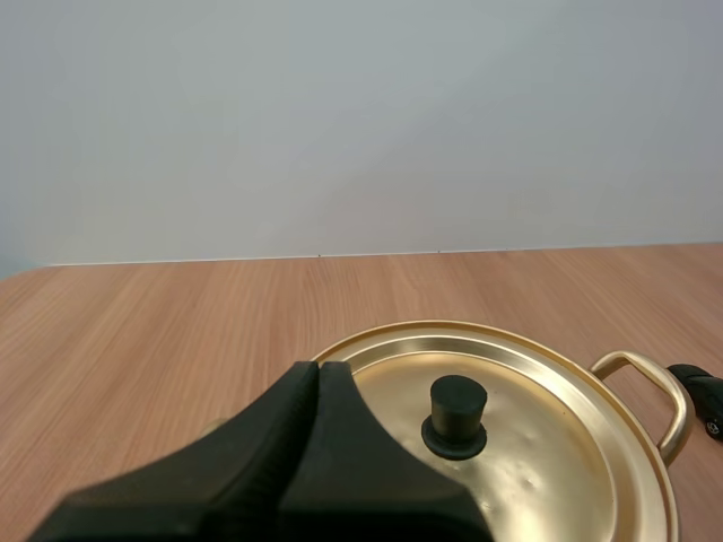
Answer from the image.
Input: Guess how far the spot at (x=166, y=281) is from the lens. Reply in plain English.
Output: From the lens, the spot at (x=166, y=281) is about 456 mm away.
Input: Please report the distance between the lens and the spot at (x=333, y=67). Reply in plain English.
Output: The camera is separated from the spot at (x=333, y=67) by 402 mm.
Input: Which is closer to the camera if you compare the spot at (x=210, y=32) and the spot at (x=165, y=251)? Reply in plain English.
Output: In this photo, of the spot at (x=210, y=32) and the spot at (x=165, y=251), the one closer to the camera is the spot at (x=210, y=32).
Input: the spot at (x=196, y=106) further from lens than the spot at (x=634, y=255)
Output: No
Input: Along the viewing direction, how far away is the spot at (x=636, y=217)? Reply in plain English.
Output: The camera is separated from the spot at (x=636, y=217) by 509 mm.
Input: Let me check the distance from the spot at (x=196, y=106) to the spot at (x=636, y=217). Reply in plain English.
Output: The distance from the spot at (x=196, y=106) to the spot at (x=636, y=217) is 493 mm.
